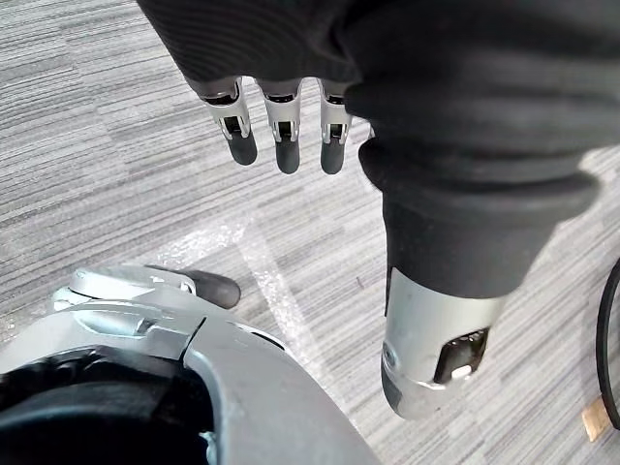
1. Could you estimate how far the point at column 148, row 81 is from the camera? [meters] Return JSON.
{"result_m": 0.491}
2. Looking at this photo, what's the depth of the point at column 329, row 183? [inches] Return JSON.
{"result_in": 23.6}
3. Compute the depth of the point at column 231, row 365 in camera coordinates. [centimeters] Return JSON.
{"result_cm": 10.7}
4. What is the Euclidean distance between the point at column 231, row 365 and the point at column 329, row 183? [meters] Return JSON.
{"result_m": 0.521}
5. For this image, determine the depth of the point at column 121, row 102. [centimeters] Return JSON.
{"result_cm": 48.0}
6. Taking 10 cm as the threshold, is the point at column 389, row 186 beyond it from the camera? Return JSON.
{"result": false}
